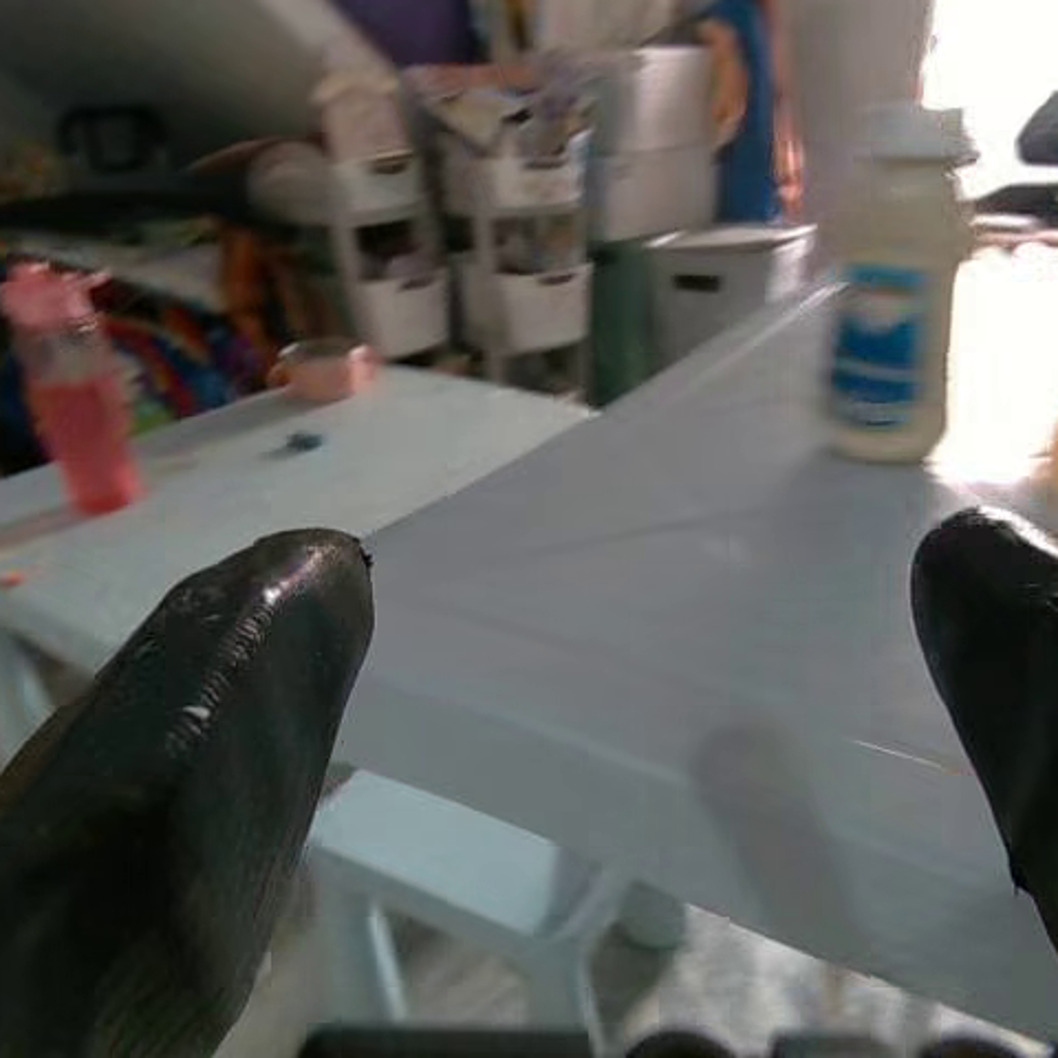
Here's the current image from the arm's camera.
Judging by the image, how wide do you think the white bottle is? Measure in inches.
1.7 inches
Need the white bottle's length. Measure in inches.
5.6 inches
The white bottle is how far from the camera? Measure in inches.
14.0 inches
